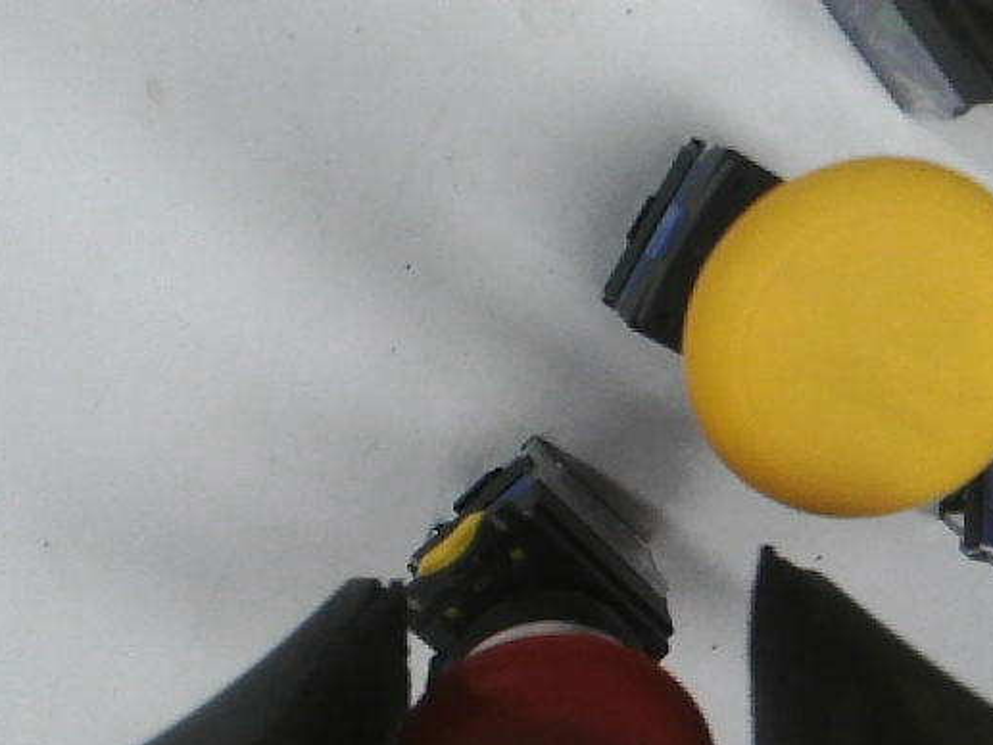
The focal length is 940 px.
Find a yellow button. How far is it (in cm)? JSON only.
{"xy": [867, 346], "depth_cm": 9.6}
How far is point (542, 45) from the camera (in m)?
0.16
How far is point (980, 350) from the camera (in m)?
0.10
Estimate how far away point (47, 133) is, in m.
0.15
